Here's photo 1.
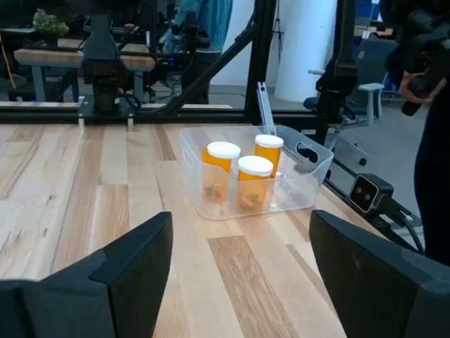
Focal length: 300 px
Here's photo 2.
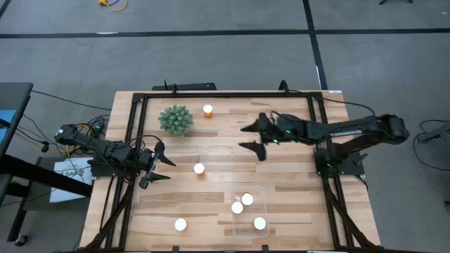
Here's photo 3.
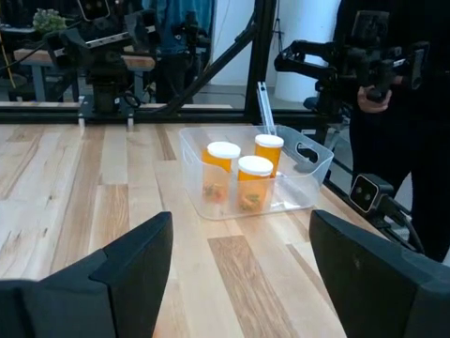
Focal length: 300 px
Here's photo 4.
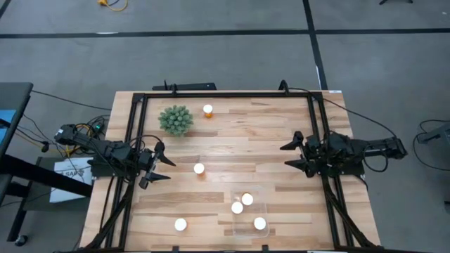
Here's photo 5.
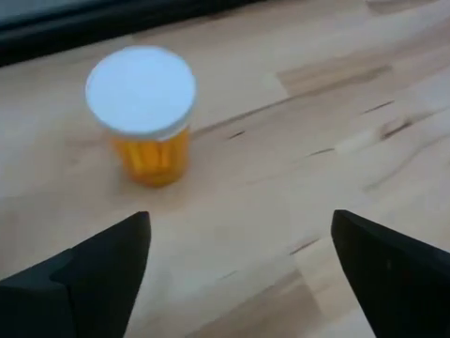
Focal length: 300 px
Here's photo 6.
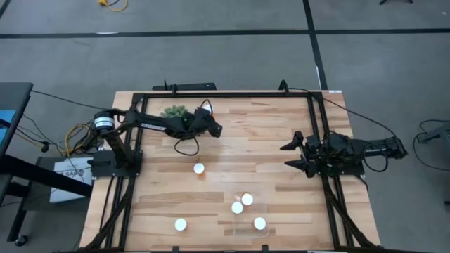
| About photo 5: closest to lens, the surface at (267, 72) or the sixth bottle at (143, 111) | sixth bottle at (143, 111) |
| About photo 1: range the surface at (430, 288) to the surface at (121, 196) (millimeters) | 418 |
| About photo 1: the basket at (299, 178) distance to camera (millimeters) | 409 |
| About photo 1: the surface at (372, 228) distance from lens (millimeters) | 418 |
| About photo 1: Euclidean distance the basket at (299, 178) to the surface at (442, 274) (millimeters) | 352 |
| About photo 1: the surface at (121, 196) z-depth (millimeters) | 430 |
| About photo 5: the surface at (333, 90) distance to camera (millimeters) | 223 |
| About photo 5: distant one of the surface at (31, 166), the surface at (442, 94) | surface at (442, 94) |
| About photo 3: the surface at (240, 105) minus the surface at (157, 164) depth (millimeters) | 408 |
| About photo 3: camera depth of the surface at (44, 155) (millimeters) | 521 |
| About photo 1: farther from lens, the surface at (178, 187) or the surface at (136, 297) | surface at (178, 187) |
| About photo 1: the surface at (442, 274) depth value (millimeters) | 61 |
